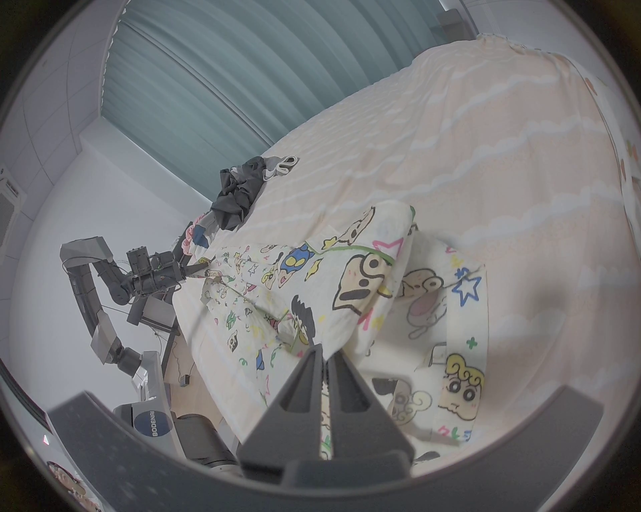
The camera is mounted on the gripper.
[request] distance from camera to point (435, 133), in cm?
[reply] The depth at point (435, 133) is 17 cm.
[request] Find which of point (363, 170) and point (413, 354) lies farther from the camera.
[reply] Of point (363, 170) and point (413, 354), the one sitting further away is point (363, 170).
[request] Estimate the camera's range to point (194, 228). Measure in cm.
[reply] The distance from the camera to point (194, 228) is 77 cm.
[request] Depth reading at point (274, 198), in cm?
[reply] Point (274, 198) lies at roughly 51 cm from the camera.
[request] distance from camera to point (447, 370), in cm?
[reply] The estimated depth of point (447, 370) from the camera is 9 cm.
[request] So how far away from us is point (436, 357) in this picture, in cm?
[reply] Relative to the camera, point (436, 357) sits at a depth of 10 cm.
